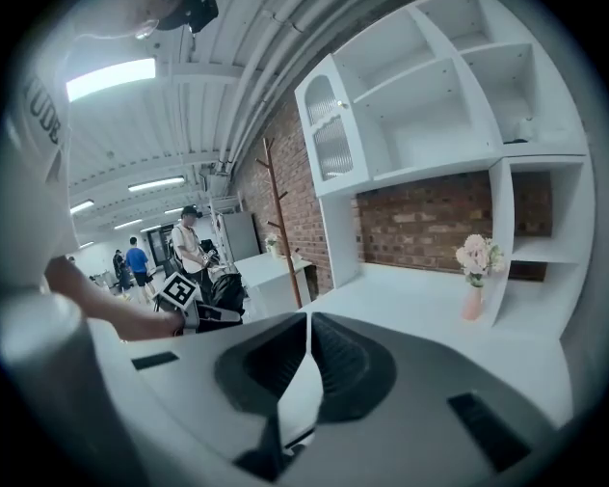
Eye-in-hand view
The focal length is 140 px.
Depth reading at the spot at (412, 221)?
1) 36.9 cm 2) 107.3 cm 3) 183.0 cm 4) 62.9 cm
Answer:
4) 62.9 cm
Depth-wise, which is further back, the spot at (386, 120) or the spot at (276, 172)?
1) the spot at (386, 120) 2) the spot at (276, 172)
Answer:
2) the spot at (276, 172)
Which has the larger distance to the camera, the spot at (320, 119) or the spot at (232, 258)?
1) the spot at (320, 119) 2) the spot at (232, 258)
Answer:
2) the spot at (232, 258)
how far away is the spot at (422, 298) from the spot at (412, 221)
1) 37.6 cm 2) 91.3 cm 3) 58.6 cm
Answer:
1) 37.6 cm
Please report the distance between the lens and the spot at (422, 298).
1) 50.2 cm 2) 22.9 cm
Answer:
1) 50.2 cm
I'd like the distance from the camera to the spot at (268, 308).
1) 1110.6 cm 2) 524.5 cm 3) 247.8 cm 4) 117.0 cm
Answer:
4) 117.0 cm
